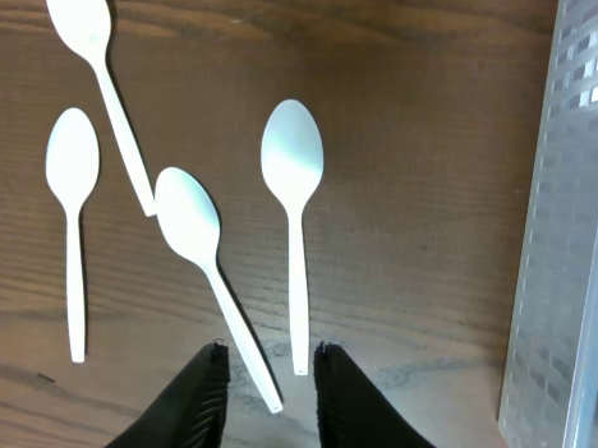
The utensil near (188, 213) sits 7.0 inches from the gripper's fingertips.
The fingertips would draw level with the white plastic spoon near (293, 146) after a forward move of 6.8 inches.
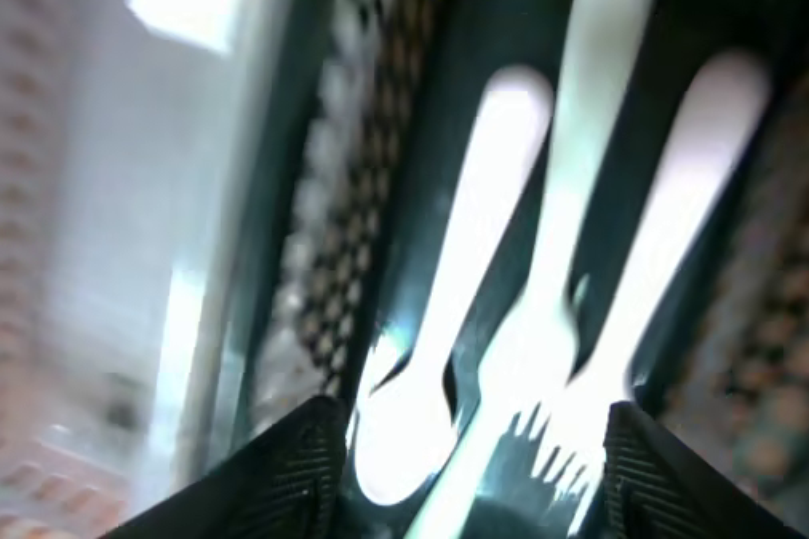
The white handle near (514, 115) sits 3.9 inches from the gripper's fingertips.
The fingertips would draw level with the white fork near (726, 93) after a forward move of 3.5 inches.
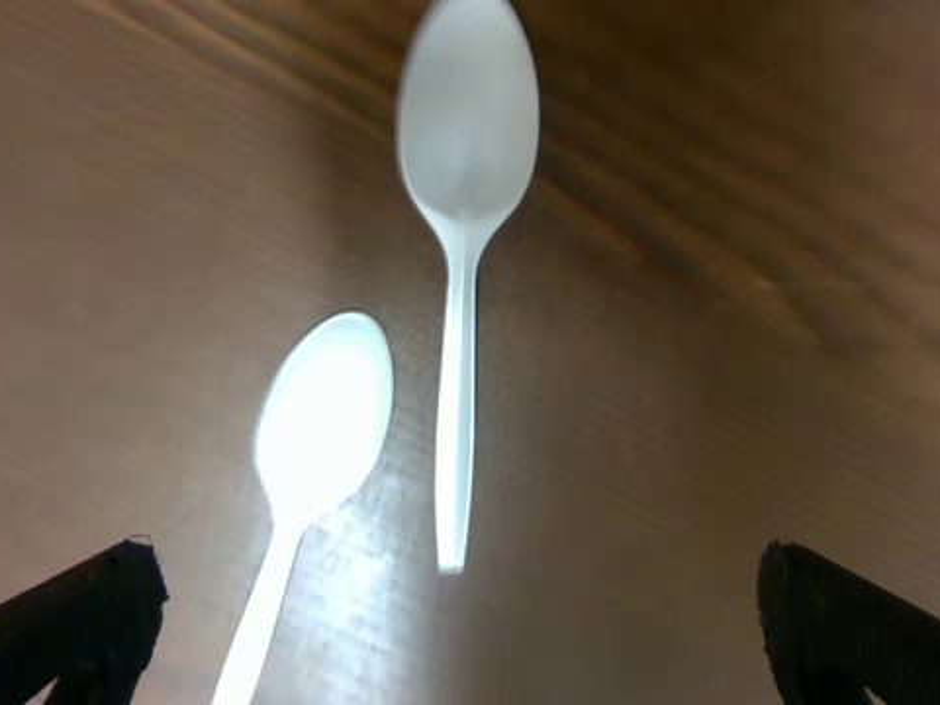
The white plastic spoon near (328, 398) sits 4.0 inches from the gripper's fingertips.
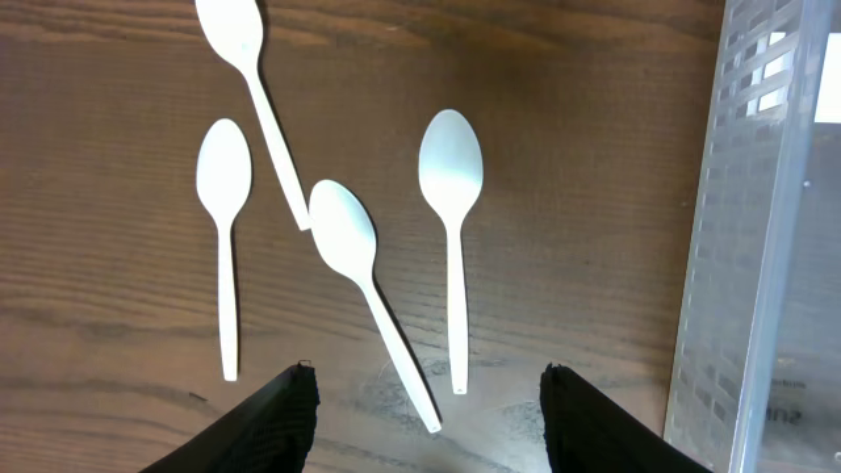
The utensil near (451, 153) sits 6.9 inches from the gripper's fingertips.
